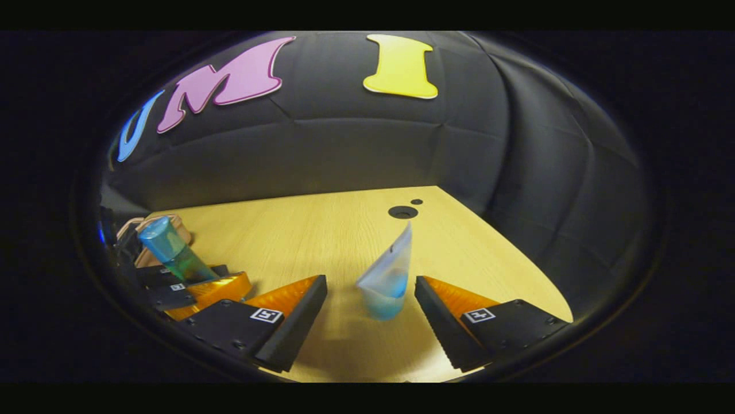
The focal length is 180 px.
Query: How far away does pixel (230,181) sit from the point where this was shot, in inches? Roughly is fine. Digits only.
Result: 14
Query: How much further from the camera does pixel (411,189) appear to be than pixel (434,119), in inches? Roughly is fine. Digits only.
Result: 5
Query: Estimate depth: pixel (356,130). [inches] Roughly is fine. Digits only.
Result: 13
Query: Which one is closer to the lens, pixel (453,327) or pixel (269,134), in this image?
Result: pixel (453,327)
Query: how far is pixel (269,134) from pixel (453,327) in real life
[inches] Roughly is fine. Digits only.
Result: 18
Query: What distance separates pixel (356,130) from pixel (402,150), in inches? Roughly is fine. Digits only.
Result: 5
